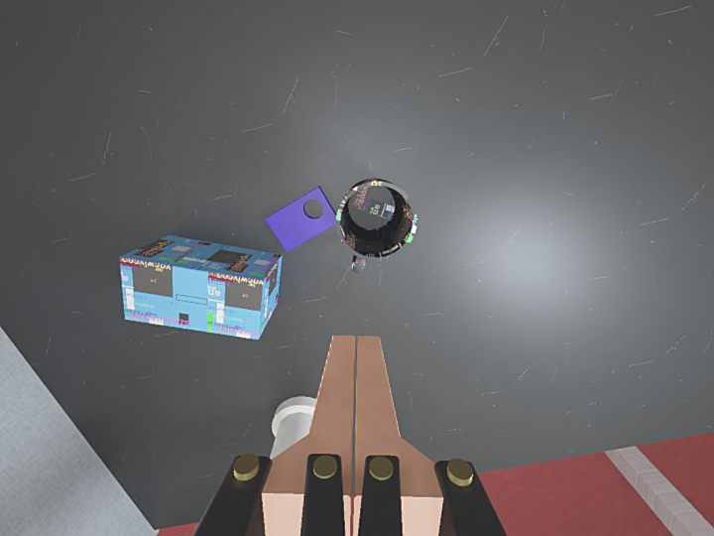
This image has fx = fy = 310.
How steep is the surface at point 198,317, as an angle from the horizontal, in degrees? 0°
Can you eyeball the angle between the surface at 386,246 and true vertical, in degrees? 2°
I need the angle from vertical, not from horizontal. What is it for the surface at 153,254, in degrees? 0°
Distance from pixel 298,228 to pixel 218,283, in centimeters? 11.0 centimeters
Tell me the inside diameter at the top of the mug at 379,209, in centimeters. 6.6 centimeters
